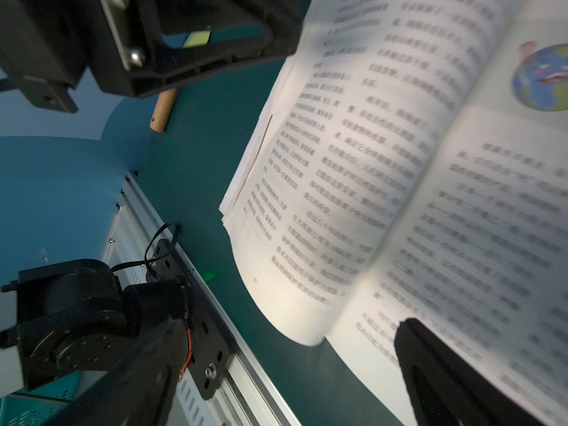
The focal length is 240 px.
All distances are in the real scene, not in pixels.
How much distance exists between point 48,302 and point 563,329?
333mm

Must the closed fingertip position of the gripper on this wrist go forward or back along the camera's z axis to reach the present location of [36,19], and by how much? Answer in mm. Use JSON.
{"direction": "back", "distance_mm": 29}

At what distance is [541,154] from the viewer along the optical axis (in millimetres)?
127

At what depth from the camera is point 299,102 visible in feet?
0.634

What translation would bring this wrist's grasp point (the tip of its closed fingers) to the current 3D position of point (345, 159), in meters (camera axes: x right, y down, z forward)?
(0.035, -0.081, 0.060)

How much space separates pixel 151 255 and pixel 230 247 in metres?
0.184

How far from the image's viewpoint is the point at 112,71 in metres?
0.093

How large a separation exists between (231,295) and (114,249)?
1.158ft

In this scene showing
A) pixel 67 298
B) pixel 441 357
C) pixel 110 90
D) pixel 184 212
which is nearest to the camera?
pixel 441 357

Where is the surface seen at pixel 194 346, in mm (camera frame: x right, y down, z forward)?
(-102, 141, 277)

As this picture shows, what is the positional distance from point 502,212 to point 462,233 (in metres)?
0.022

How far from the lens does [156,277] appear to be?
0.331m

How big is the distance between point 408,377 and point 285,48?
13.7 centimetres

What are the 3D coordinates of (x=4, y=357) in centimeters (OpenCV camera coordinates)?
(-19.2, 9.3, 16.8)

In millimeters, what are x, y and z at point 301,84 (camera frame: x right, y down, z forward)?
(16, -110, 214)

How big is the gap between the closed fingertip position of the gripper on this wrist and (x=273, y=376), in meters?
0.154

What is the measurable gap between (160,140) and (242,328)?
1.103ft

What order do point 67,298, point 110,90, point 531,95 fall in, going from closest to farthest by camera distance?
point 110,90, point 531,95, point 67,298

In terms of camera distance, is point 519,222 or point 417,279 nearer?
point 519,222

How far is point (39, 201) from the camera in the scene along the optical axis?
414mm

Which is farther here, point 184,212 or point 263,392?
point 184,212

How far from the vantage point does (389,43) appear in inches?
5.61

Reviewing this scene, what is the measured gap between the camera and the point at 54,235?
1.499 ft

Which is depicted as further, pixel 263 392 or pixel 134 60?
pixel 263 392

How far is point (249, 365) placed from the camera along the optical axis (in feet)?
0.781

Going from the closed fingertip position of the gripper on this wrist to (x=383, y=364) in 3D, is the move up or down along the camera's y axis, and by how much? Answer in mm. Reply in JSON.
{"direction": "down", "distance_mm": 49}

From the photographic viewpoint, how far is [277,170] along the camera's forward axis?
19.1 centimetres
